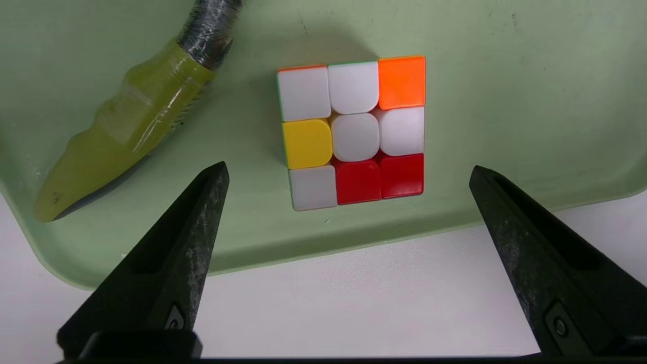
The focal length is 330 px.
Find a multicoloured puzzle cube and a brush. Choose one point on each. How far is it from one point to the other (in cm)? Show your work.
Multicoloured puzzle cube: at (354, 132), depth ≈ 12.3 cm
Brush: at (127, 127), depth ≈ 13.8 cm
Difference across the image ≈ 9.5 cm
Depth difference = 13.8 - 12.3 = 1.5 cm
Total distance = √(difference across the image² + depth difference²) = √(9.5² + 1.5²) = 9.6 cm
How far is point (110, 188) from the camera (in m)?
0.154
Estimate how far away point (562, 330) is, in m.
0.075
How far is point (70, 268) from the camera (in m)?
0.182
